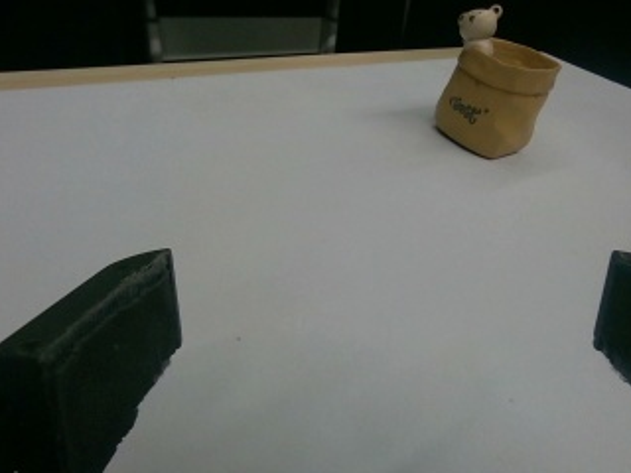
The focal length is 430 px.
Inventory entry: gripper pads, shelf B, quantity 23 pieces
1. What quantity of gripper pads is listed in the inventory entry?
The entry lists 23 pieces.
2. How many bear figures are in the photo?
There is one bear figure.
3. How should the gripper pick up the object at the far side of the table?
Grip it gently around its sides and avoid pulling on the small figure at its rim.
4. Compared with point [519, 97], is point [310, 306] closer to the camera? (Y/N)
Y.
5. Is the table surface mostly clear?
Yes, most of the table surface is empty.
6. depth from camera for the spot located at [495, 97]
Answer in inches.
12.5 inches.
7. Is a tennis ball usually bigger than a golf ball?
Yes, a tennis ball is bigger than a golf ball.
